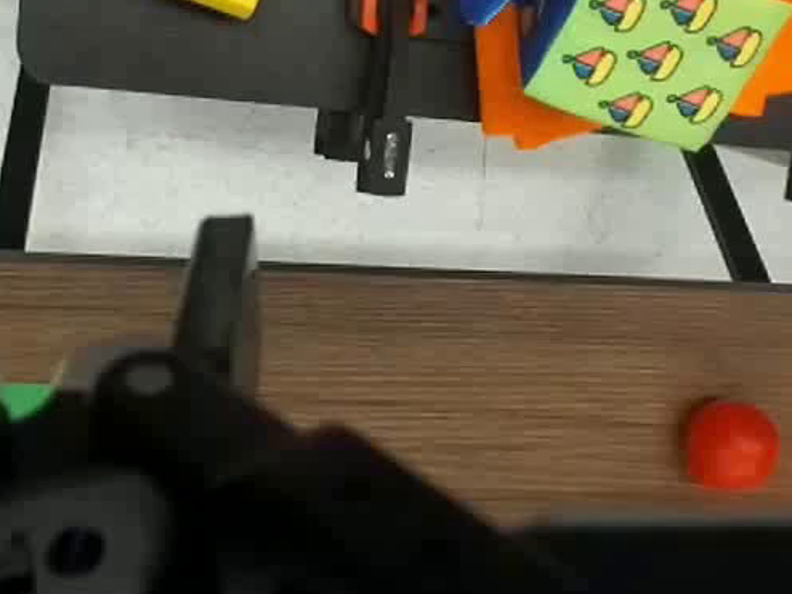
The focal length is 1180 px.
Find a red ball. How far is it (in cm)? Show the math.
Position in the image: (730, 431)
Endpoints: (683, 442), (776, 450)
Span in the image = √((776 − 683)² + (450 − 442)²) = 93 px
True span ≈ 4.4 cm
Depth = focal length × true span ÷ span in the image = 1180 × 4.4 ÷ 93 = 55.8 cm
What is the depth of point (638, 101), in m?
0.391
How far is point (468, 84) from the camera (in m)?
0.482
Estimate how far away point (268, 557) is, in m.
0.090
